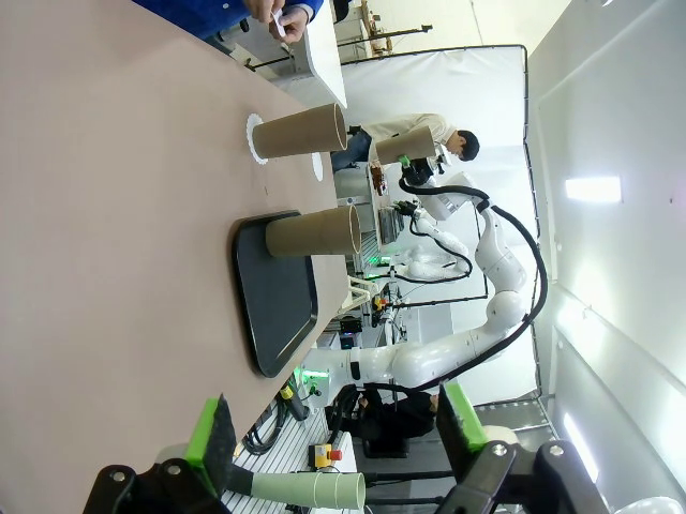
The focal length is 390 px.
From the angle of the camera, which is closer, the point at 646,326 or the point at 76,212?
the point at 76,212

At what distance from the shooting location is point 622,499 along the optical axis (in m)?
1.996

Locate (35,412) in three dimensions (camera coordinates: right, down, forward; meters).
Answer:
(-0.232, 0.116, 0.215)

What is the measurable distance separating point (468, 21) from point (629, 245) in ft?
13.677

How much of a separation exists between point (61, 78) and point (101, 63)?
6.1cm

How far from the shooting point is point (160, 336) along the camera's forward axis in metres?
0.384

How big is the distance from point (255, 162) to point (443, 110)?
108.75 inches

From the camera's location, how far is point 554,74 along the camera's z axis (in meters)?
3.091

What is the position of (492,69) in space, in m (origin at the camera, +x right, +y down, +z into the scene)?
(1.243, -1.568, 2.749)

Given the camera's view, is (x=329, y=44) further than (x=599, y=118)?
No

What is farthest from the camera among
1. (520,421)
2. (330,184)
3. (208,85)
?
(520,421)

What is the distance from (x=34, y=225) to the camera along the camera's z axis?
0.239 m

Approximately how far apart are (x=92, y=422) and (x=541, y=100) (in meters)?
4.457

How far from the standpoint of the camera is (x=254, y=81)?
0.688 metres

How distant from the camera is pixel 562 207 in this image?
3.445 meters

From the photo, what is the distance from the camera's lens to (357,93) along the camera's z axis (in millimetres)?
3003

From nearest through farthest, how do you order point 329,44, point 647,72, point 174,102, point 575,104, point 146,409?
point 146,409 → point 174,102 → point 329,44 → point 647,72 → point 575,104

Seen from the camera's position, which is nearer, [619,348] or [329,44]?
[329,44]

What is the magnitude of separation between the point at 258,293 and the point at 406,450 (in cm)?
300.4

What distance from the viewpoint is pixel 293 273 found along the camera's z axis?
0.794 metres

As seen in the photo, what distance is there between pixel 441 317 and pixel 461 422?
2.679 meters

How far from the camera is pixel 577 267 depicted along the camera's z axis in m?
3.186

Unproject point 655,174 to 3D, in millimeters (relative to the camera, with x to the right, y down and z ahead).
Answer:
(1982, -547, 1829)
